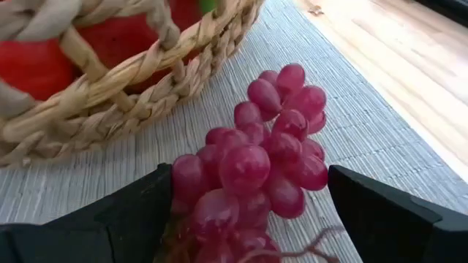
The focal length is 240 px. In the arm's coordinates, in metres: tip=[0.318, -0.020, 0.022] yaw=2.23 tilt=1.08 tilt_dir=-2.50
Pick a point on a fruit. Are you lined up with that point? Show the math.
Fruit: at (244, 165)
Where the gripper would land if lowered vertically: (255, 172)
Error right in the picture ≈ -0.007 m
Error up in the picture ≈ -0.009 m, ignoring height (the point only appears above the landing spot because of the viewpoint)
Picture right, in the arm's axes = (cos(yaw), sin(yaw)) = (cos(2.23), sin(2.23)) = (-0.612, 0.790)
Picture up, in the arm's axes = (-sin(yaw), cos(yaw)) = (-0.790, -0.612)
Move = error right * picture right + error up * picture up = -0.007 * (-0.612, 0.790) + (-0.009) * (-0.790, -0.612) = (0.011, 0.000) m
New position = tip + move = (0.318, -0.020) + (0.011, 0.000) = (0.329, -0.020) m
Distance to move = sqrt(0.011^2 + 0.000^2) = 0.011 m
Lined up (within 0.02 m)? 0.011 < 0.02, so yes
